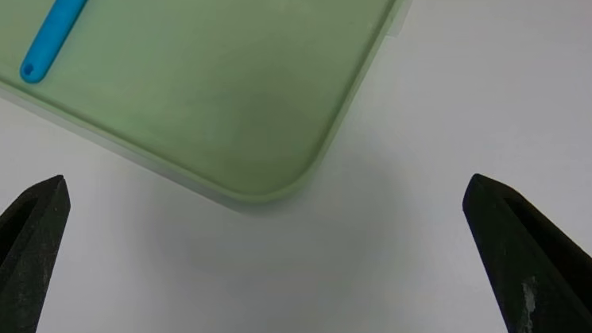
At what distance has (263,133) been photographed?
25.6 cm

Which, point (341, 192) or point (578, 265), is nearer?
point (578, 265)

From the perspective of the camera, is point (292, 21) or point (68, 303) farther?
point (292, 21)

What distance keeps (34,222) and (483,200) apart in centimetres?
9.0

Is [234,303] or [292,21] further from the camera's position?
[292,21]

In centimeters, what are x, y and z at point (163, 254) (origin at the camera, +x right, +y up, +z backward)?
(-6.5, -4.3, -24.2)

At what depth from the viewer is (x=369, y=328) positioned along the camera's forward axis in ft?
0.755

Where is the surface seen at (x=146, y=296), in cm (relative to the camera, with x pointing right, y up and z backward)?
(-7.2, -6.2, -23.6)

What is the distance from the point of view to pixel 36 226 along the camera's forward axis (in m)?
0.089

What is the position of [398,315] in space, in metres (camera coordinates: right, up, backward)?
(0.045, -0.066, -0.232)

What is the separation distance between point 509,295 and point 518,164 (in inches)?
6.39

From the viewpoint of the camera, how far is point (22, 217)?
9.3cm

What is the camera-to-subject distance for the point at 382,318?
23.1 centimetres

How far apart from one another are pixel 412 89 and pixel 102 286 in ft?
0.584

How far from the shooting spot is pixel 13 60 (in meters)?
0.274

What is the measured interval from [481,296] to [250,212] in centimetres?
10.9

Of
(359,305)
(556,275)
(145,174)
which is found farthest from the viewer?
(145,174)

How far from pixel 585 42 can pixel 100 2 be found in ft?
0.799

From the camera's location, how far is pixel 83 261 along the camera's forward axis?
9.55 inches

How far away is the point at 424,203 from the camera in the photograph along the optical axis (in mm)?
246

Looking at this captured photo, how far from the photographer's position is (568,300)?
8.3 centimetres

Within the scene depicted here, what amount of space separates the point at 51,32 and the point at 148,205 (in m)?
0.110

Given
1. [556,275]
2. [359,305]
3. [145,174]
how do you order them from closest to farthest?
[556,275] < [359,305] < [145,174]
